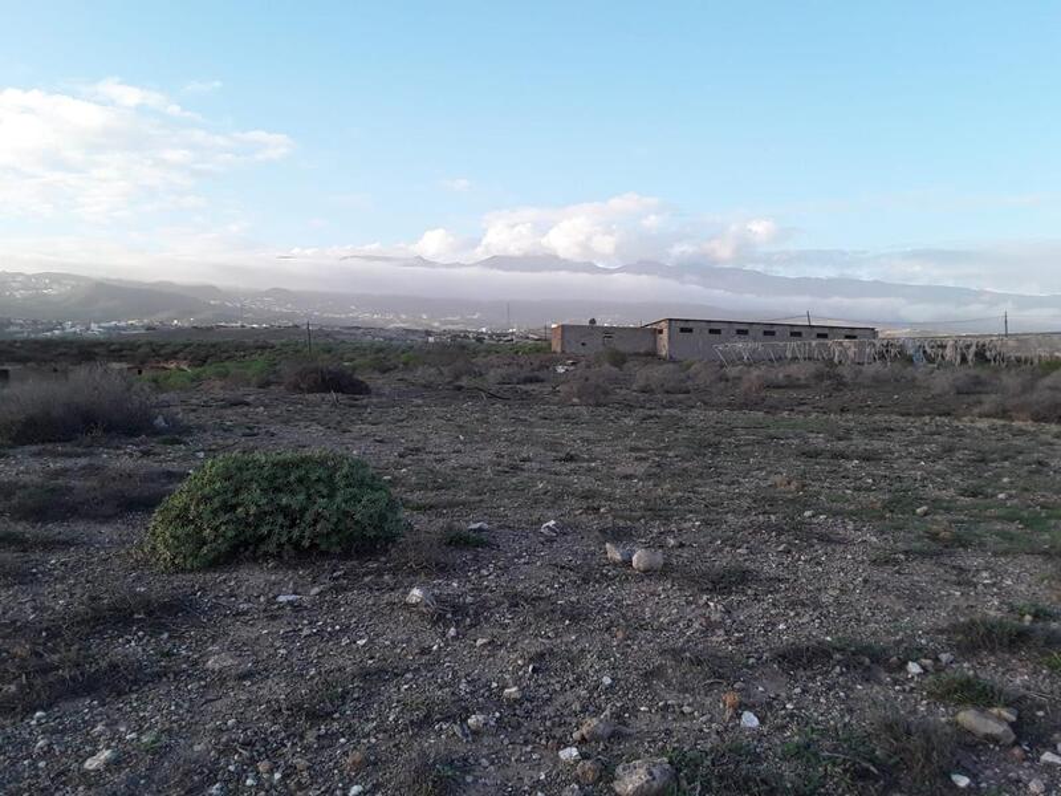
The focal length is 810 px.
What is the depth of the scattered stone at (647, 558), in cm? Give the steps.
Endpoints: (631, 560), (663, 560)
True size ≈ 26.1 cm
Size in the image = 663 - 631 = 32 px
Depth = focal length * true size / size in the image = 810 * 26.1 / 32 = 660.7 cm
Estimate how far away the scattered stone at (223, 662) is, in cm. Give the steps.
Endpoints: (205, 664), (238, 660)
True size ≈ 19.0 cm
Size in the image = sqrt((238 - 205)^2 + (664 - 660)^2) = 33 px
Depth = focal length * true size / size in the image = 810 * 19.0 / 33 = 466.4 cm
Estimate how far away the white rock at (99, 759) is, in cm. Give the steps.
Endpoints: (84, 769), (116, 750)
True size ≈ 16.4 cm
Size in the image = sqrt((116 - 84)^2 + (769 - 750)^2) = 37 px
Depth = focal length * true size / size in the image = 810 * 16.4 / 37 = 359.0 cm
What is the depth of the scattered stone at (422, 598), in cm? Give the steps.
Endpoints: (406, 595), (436, 604)
True size ≈ 21.7 cm
Size in the image = sqrt((436 - 406)^2 + (604 - 595)^2) = 31 px
Depth = focal length * true size / size in the image = 810 * 21.7 / 31 = 567.0 cm
